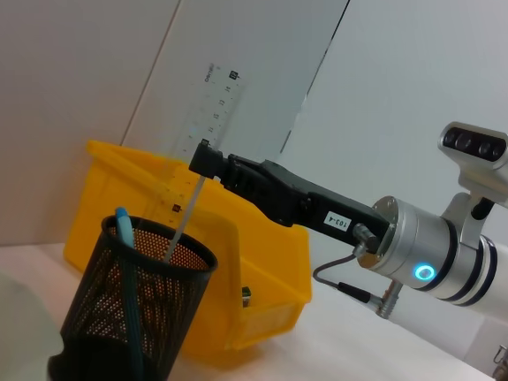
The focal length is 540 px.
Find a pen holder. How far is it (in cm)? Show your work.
Pixel: (141, 301)
Opposite edges: (77, 290), (187, 332)
Apparent size = √((187 - 77)² + (332 - 290)²) = 118 px
True size ≈ 7.7 cm
Depth = focal length · true size / apparent size = 540 · 7.7 / 118 = 35.2 cm
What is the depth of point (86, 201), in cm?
51.8
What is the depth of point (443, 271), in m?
0.400
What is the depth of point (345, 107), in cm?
90.8
